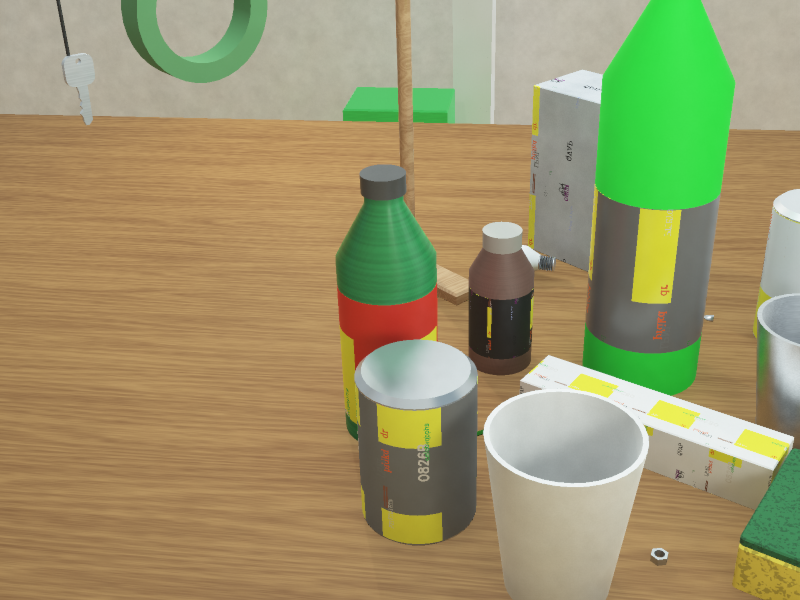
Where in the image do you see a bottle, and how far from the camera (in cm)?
(500, 302), 76.4 cm

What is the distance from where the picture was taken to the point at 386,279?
0.651 meters

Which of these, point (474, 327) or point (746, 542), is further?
point (474, 327)

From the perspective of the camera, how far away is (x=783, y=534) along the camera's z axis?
0.573m

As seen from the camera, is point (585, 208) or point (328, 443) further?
point (585, 208)

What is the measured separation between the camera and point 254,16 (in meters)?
0.748

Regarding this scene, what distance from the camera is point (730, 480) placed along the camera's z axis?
0.651m

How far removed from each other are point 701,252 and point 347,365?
262 millimetres

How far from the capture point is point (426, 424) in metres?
0.581

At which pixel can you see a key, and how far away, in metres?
[80,80], 0.675 metres

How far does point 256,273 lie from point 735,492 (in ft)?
1.616

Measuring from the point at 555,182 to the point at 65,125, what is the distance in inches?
29.14

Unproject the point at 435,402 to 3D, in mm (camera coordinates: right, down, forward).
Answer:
(20, 59, 577)

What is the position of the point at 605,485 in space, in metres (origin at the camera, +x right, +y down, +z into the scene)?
(0.104, 0.094, 0.513)

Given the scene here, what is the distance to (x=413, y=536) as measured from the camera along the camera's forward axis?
62.1 centimetres

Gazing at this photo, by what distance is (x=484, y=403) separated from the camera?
763 millimetres

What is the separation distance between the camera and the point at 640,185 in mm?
685

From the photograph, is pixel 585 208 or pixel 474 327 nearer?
pixel 474 327

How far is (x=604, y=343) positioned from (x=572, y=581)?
0.804ft
